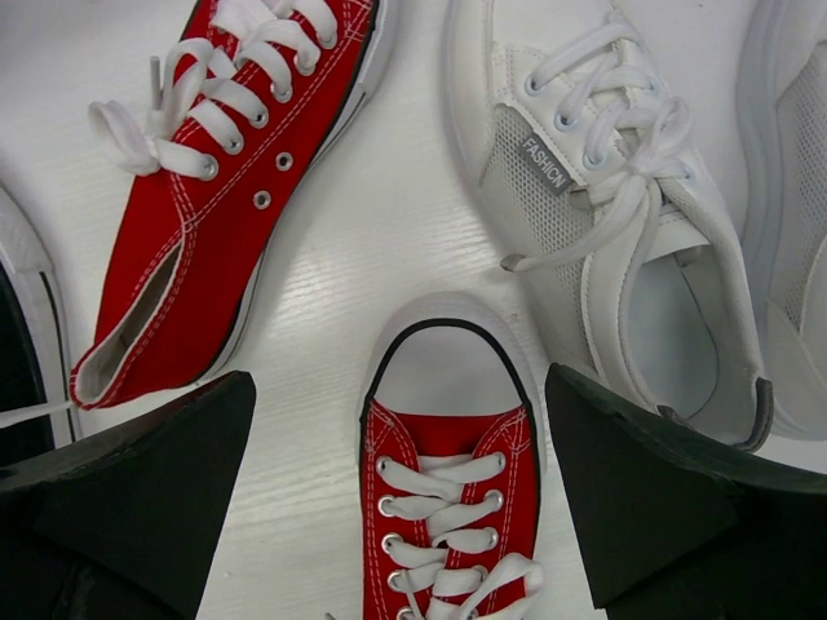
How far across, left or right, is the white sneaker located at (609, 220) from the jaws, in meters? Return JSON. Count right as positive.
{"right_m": 0.073}
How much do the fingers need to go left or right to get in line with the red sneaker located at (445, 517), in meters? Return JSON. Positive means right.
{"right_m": 0.017}
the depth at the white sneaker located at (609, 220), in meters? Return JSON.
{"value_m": 0.177}
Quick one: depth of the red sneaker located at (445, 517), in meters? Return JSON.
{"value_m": 0.213}
